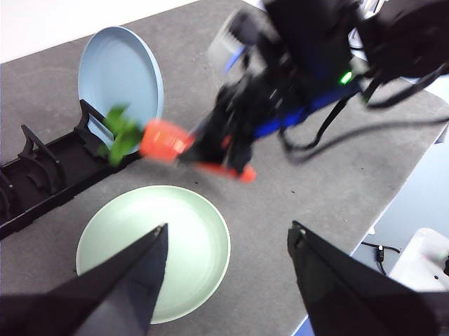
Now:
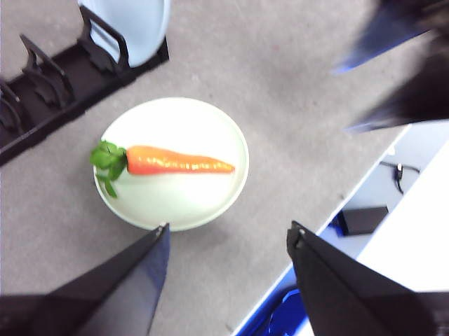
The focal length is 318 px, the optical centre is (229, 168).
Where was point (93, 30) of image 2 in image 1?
[90, 121]
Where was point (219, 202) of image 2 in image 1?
[200, 292]
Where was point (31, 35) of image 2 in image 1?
[31, 121]
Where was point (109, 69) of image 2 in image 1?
[101, 157]
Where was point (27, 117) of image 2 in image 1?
[17, 201]
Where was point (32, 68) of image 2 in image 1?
[28, 154]
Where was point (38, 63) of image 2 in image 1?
[34, 149]
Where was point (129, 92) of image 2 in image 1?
[119, 178]
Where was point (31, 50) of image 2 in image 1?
[29, 138]
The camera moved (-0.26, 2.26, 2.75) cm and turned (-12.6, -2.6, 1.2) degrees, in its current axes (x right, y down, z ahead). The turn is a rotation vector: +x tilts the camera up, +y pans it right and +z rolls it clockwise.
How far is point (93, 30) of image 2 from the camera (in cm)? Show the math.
Match in image 1: (90, 121)
Lens distortion: small
With the camera's turn undone = (90, 121) rotated by (12.6, 2.6, -1.2) degrees = (98, 51)
Parallax in y = 51 − 30 = 21 px
Pixels from centre = 51 − 168 = -117 px
Depth = (focal length × move down − pixels from centre × move ahead) ÷ parallax = (318 × 2.26 − (-117) × 2.75) ÷ 21 = (718.68 − (-321.75)) ÷ 21 = 1040.43 ÷ 21 = 49.5 cm
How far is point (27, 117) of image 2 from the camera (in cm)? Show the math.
Match in image 1: (17, 201)
Lens distortion: small
With the camera's turn undone = (17, 201) rotated by (12.6, 2.6, -1.2) degrees = (37, 135)
Parallax in y = 135 − 117 = 18 px
Pixels from centre = 135 − 168 = -33 px
Depth = (focal length × move down − pixels from centre × move ahead) ÷ parallax = (318 × 2.26 − (-33) × 2.75) ÷ 18 = (718.68 − (-90.75)) ÷ 18 = 809.43 ÷ 18 = 45.0 cm
